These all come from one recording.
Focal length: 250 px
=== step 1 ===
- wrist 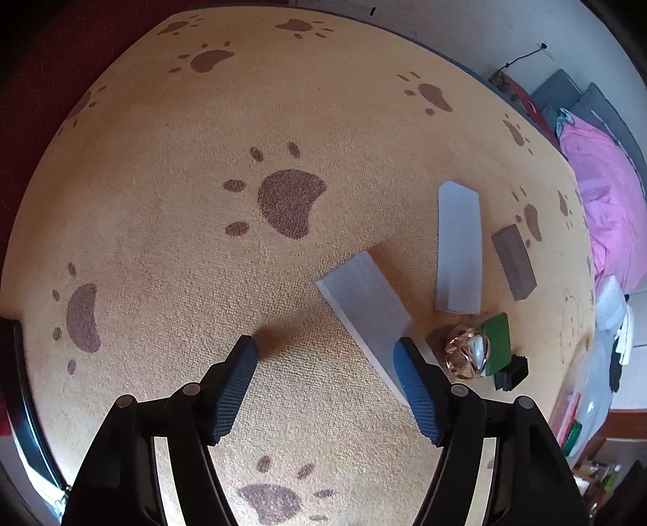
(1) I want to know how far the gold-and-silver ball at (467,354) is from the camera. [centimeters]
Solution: 12.5 centimetres
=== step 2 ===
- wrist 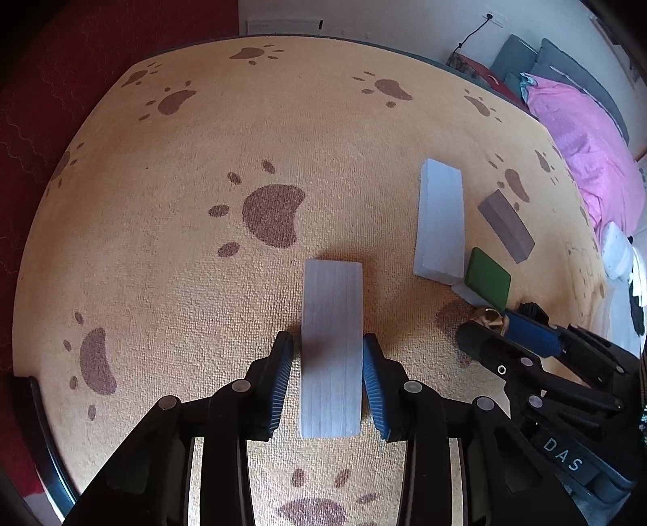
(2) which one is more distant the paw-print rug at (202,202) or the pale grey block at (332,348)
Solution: The paw-print rug
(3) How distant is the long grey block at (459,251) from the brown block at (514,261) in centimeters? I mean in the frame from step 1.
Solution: 6.7 centimetres
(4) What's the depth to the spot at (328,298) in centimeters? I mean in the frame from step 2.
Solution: 12.1 centimetres
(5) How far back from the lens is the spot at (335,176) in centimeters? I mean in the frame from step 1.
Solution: 14.7 centimetres
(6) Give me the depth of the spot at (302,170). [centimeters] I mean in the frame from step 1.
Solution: 14.4 centimetres
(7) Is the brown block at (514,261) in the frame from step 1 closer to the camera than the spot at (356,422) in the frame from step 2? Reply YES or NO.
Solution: NO
